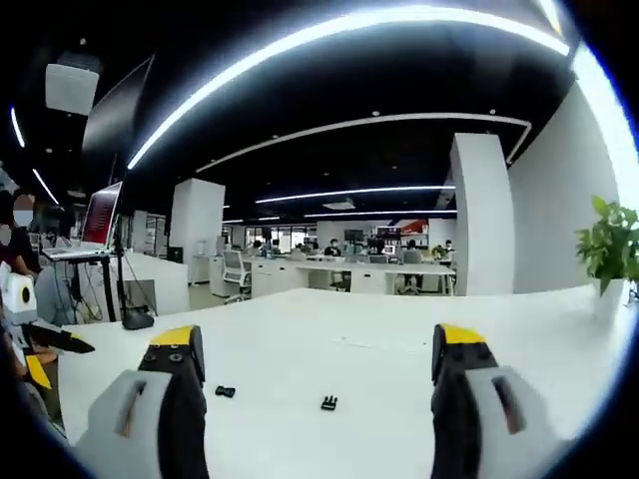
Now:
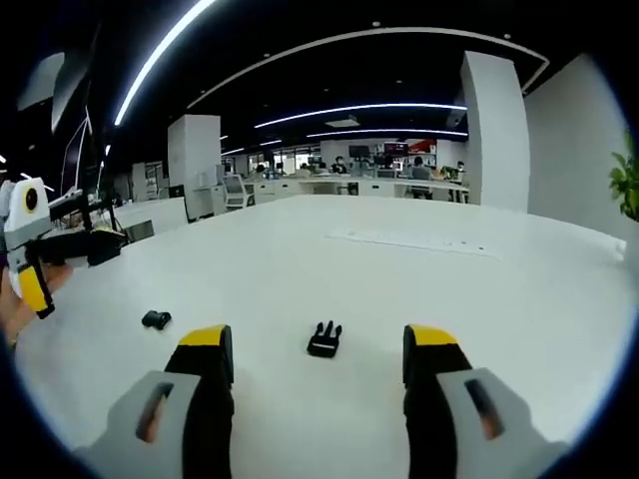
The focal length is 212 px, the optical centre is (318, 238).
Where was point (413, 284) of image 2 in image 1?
[380, 376]
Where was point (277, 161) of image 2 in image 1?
[273, 237]
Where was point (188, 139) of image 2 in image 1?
[192, 202]
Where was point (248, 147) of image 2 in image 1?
[247, 219]
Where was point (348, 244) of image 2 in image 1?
[341, 347]
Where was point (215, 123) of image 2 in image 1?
[219, 191]
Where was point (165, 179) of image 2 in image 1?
[165, 236]
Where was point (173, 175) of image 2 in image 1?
[174, 234]
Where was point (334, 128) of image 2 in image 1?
[331, 210]
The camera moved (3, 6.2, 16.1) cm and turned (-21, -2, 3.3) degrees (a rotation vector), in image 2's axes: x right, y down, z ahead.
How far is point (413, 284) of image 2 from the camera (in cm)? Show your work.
In image 1: (380, 376)
Lens distortion: too large to triangulate
Depth by eye ≈ 19.9 cm
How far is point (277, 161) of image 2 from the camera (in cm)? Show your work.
In image 1: (273, 237)
Lens distortion: small
Without the rotation = (273, 237) rotated by (21, 2, -3.3) degrees = (276, 158)
Disparity in y = 158 - 161 = -3 px, too small to triangulate
Depth by eye ≈ 515.8 cm
